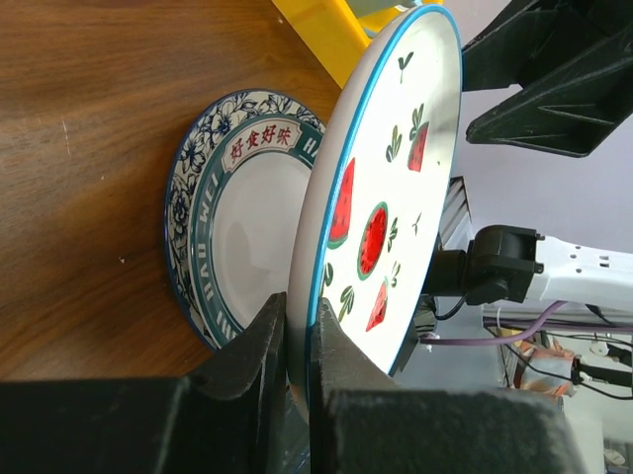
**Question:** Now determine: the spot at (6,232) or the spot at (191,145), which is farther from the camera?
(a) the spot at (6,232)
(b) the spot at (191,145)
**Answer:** (b) the spot at (191,145)

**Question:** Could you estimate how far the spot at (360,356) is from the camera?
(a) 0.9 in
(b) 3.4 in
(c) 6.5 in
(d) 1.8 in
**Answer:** (b) 3.4 in

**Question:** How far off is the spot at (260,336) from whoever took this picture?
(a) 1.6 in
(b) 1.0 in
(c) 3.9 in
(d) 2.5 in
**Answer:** (c) 3.9 in

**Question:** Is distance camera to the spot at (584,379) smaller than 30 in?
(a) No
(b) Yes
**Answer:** (a) No

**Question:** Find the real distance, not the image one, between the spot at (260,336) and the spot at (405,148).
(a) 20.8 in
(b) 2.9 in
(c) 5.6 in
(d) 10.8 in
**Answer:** (c) 5.6 in

